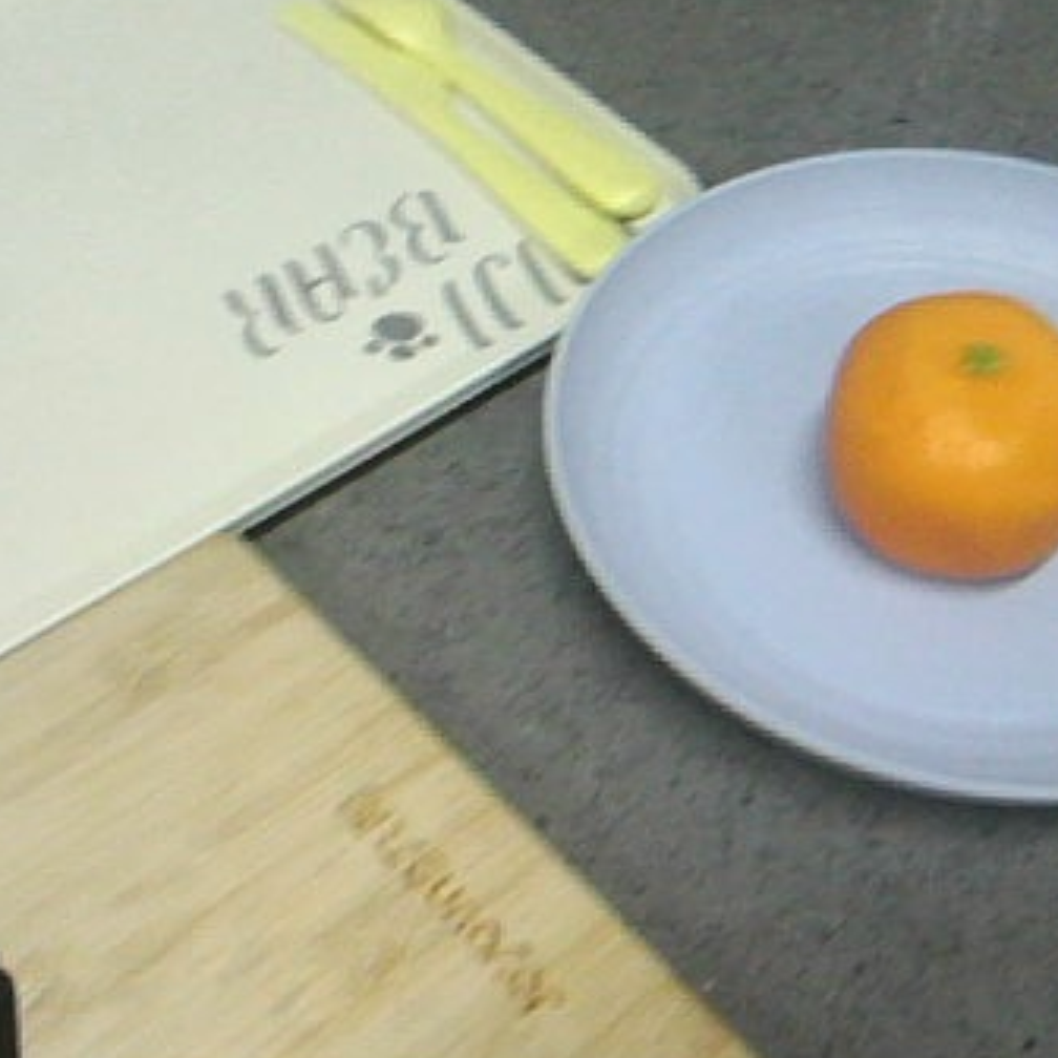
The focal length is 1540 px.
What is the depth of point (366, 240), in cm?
47.4
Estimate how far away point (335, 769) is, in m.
0.36
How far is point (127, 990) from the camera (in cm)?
33.0
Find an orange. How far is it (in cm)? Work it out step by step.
Pixel: (977, 429)
Edges: (868, 544), (1056, 328)
Apparent span = sqrt((1056 - 868)^2 + (544 - 328)^2) = 286 px
Actual span: about 6.8 cm
Depth = focal length * actual span / apparent span = 1540 * 6.8 / 286 = 36.6 cm
